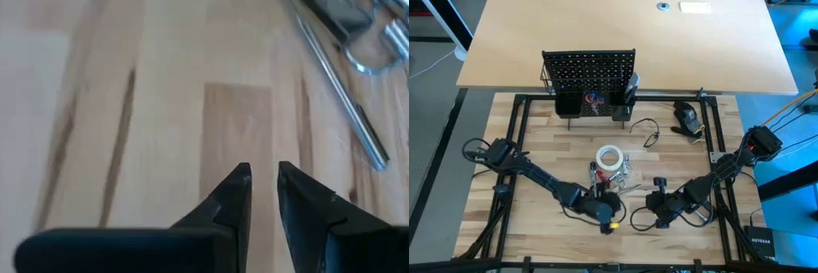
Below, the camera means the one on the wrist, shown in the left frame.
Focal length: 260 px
- Project the fingertip-to-silver rod at pixel (340,93) vector onto the approach axis: how long is it? (in m)
- 0.069 m.
- Does pointing the jaws straight at the silver rod at pixel (340,93) require an upward or a downward shift in the gripper camera image?
- Up.
- is the gripper right of the silver rod at pixel (340,93)
- No.
